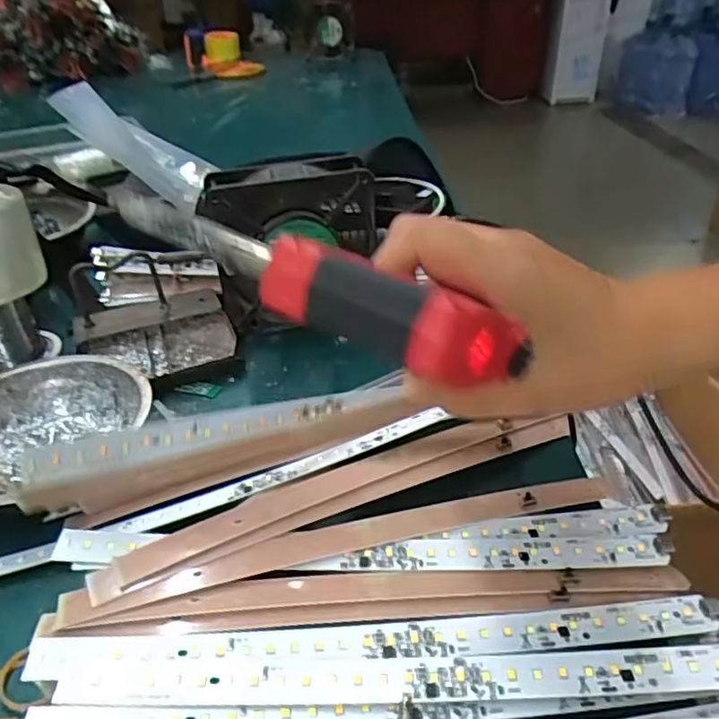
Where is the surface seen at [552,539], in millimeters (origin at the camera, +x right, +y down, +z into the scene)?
(95, 88, 307)

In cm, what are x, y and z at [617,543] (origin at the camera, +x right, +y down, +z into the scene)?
(12.4, 8.9, 30.2)

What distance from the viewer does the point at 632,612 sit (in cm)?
27.5

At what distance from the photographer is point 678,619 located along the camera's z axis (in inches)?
10.68

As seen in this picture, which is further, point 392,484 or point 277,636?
point 392,484

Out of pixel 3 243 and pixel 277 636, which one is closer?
pixel 277 636

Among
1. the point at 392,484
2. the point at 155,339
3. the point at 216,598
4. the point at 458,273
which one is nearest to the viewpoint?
the point at 458,273

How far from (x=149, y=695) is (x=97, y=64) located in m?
1.610

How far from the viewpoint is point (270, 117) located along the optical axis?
4.286 feet

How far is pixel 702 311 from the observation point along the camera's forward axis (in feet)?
0.884

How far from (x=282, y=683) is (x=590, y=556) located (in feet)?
0.502

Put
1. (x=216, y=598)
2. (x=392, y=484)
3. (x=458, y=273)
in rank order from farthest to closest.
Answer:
(x=392, y=484) → (x=216, y=598) → (x=458, y=273)

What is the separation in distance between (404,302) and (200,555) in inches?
6.49

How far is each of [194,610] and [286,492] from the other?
0.073 meters

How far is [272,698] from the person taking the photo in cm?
24.0

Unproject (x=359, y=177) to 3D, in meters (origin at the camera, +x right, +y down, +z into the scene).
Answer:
(0.000, -0.129, 0.444)

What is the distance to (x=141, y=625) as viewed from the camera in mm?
264

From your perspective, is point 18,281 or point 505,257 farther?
point 18,281

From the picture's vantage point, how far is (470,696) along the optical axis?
240mm

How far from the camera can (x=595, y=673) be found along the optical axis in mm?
244

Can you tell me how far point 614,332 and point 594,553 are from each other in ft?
0.366

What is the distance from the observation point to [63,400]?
41.4 centimetres

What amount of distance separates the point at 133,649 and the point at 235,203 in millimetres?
290
